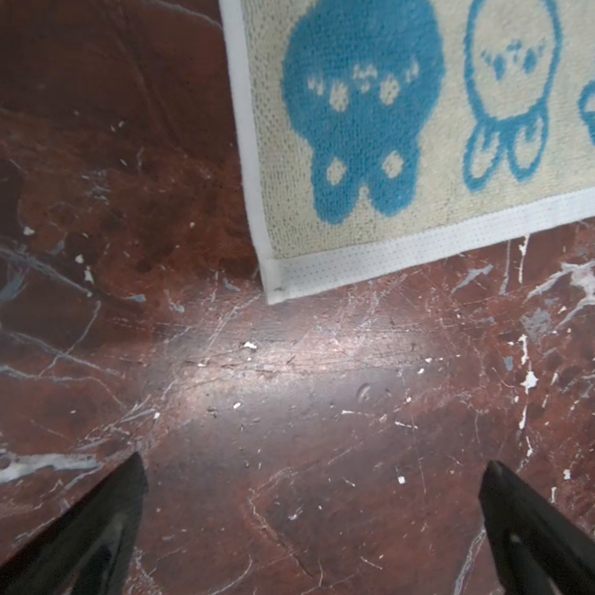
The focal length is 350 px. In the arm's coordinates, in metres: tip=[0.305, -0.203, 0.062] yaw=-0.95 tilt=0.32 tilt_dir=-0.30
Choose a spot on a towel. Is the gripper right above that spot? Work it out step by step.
Towel: pixel (455, 113)
Going straight down, the gripper lands at: (274, 377)
Offset right in the picture ≈ 0.071 m
Offset up in the picture ≈ 0.096 m
Picture right, in the arm's axes = (cos(yaw), sin(yaw)) = (cos(-0.95), sin(-0.95)) = (0.582, -0.813)
Picture up, in the arm's axes = (-sin(yaw), cos(yaw)) = (0.813, 0.582)
Move = offset right × picture right + offset up × picture up = 0.071 × (0.582, -0.813) + 0.096 × (0.813, 0.582) = (0.119, -0.002) m
Target = tip + move = (0.305, -0.203) + (0.119, -0.002) = (0.424, -0.205) m
Length of the move = √(0.119² + (-0.002)²) = 0.119 m
Lined up (within 0.02 m)? 0.119 ≥ 0.02, so no
